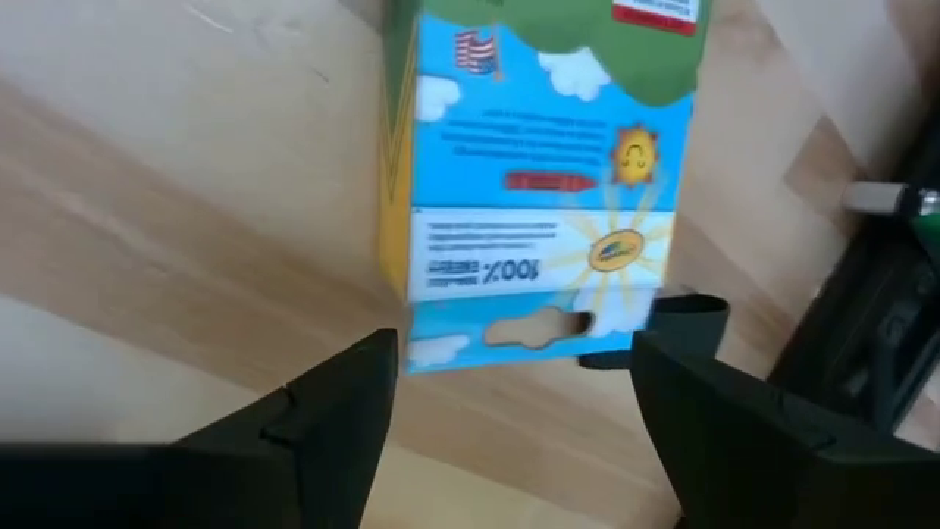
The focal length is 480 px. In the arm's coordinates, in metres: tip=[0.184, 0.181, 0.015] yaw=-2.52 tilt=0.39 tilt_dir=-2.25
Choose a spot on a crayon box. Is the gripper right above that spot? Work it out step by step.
Crayon box: at (536, 177)
Where the gripper would land: (516, 348)
Gap right in the picture ~ 0.000 m
Gap up in the picture ~ 0.039 m
Picture right, in the arm's axes = (cos(yaw), sin(yaw)) = (cos(-2.52), sin(-2.52)) = (-0.813, -0.582)
Picture up, in the arm's axes = (-sin(yaw), cos(yaw)) = (0.582, -0.813)
Move = gap right * picture right + gap up * picture up = 0.000 * (-0.813, -0.582) + 0.039 * (0.582, -0.813) = (0.023, -0.032) m
New position = tip + move = (0.184, 0.181) + (0.023, -0.032) = (0.207, 0.149) m
Distance to move = sqrt(0.023**2 + (-0.032)**2) = 0.039 m
Lined up (within 0.02 m)? 0.039 >= 0.02, so no
